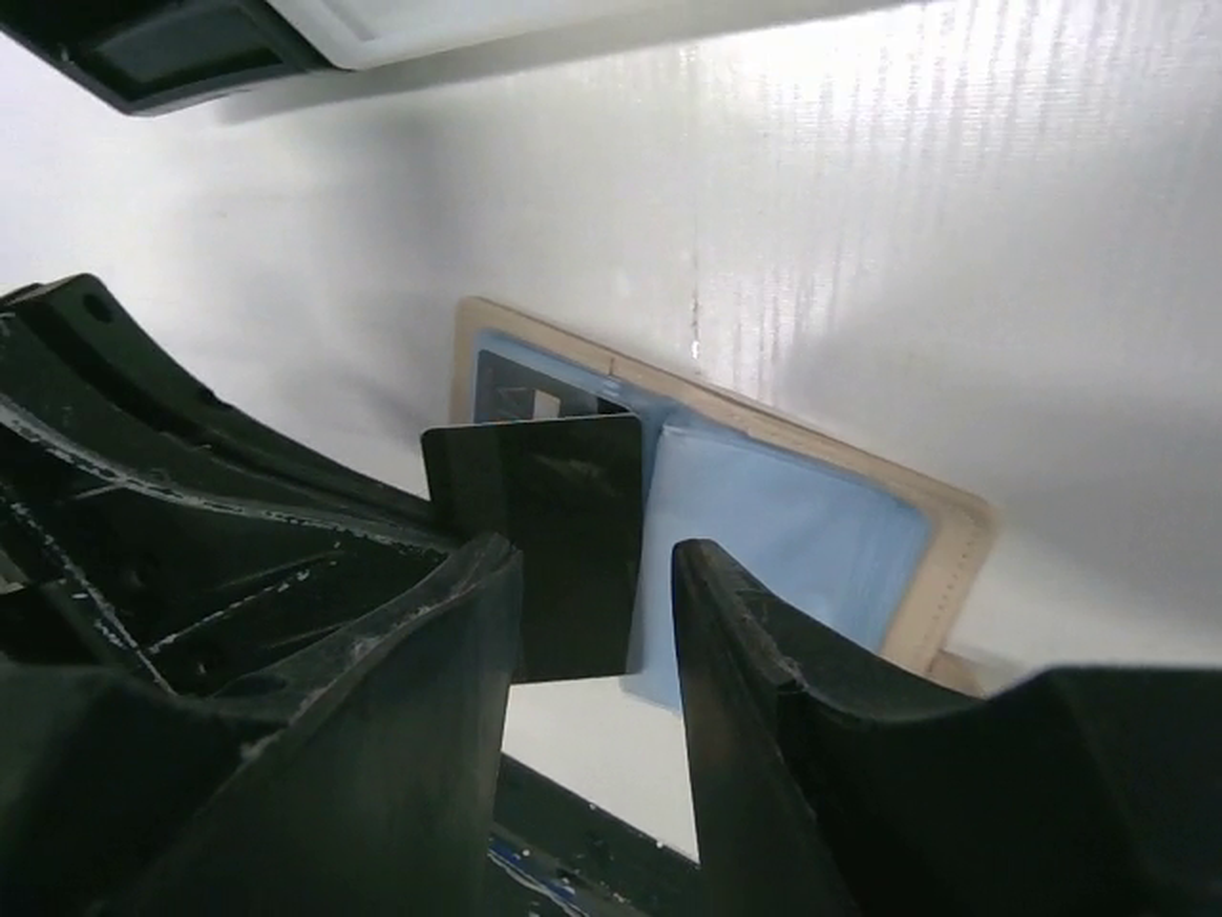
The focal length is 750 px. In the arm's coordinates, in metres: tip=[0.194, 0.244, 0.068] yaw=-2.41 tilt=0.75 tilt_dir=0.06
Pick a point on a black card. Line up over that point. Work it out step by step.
Black card: pixel (554, 486)
Spot straight below the gripper: (722, 455)
Gap right in the image ≈ -0.036 m
Gap up in the image ≈ -0.010 m
Image right, in the arm's axes = (cos(yaw), sin(yaw)) = (cos(-2.41), sin(-2.41)) = (-0.744, -0.668)
Image up, in the arm's axes = (-sin(yaw), cos(yaw)) = (0.668, -0.744)
Move = gap right × image right + gap up × image up = -0.036 × (-0.744, -0.668) + (-0.010) × (0.668, -0.744) = (0.020, 0.031) m
New position = tip + move = (0.194, 0.244) + (0.020, 0.031) = (0.214, 0.275) m
Distance to move = √(0.020² + 0.031²) = 0.037 m
Lined up already (within 0.02 m)? 0.037 ≥ 0.02, so no
